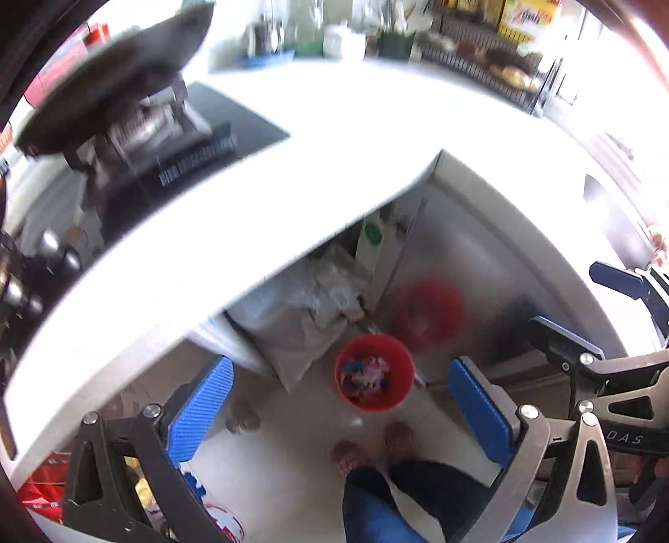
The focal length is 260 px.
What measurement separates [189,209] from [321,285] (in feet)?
1.712

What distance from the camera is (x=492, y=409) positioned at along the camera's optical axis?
0.221 ft

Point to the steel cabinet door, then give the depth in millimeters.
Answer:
(473, 259), 329 millimeters

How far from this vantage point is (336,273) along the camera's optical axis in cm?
65.3

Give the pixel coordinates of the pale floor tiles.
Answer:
(284, 460)

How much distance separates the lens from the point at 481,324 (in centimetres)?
40.0

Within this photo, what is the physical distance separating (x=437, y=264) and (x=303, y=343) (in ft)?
1.672

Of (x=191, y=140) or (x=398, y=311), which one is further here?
(x=398, y=311)

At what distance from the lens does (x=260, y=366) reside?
54.6 centimetres

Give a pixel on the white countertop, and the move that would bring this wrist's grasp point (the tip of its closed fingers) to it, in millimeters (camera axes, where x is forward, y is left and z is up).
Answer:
(335, 138), offset (105, 3, 182)

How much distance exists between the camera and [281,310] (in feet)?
1.811

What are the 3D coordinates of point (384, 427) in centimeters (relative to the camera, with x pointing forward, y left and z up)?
(80.4, -16.7, -53.2)

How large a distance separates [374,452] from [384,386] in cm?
26.6

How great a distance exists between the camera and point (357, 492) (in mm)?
458

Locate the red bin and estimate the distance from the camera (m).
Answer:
(373, 373), 0.771 m

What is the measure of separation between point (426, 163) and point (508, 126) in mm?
240

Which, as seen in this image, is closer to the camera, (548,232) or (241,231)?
(241,231)

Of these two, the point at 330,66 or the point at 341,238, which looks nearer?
the point at 330,66

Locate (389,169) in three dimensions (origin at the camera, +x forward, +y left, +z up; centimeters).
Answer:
(22.1, -4.8, 10.4)

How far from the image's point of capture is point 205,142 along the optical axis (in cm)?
22.6

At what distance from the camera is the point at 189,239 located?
0.172 metres
